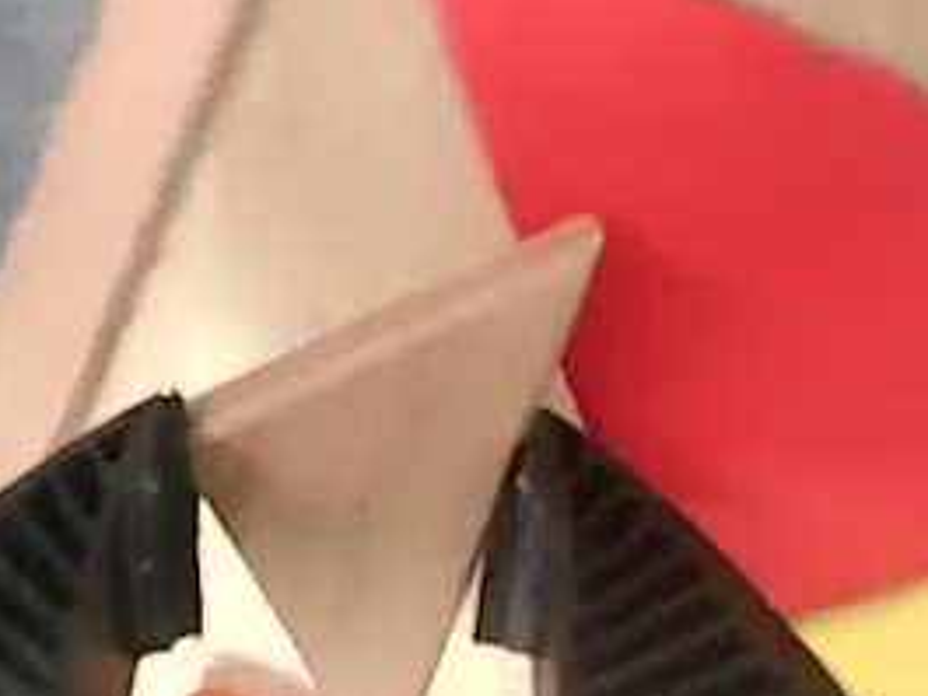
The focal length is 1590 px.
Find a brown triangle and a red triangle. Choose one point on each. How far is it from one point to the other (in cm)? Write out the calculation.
Brown triangle: pixel (351, 456), depth ≈ 12.1 cm
Red triangle: pixel (891, 334), depth ≈ 12.1 cm
Difference across the image ≈ 4.2 cm
Depth difference = 12.1 − 12.1 = 0.0 cm
Straight-line distance = √(difference across the image² + depth difference²) = √(4.2² + 0.0²) = 4.2 cm
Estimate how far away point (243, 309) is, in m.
0.14
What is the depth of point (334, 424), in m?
0.12
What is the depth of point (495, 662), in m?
0.14
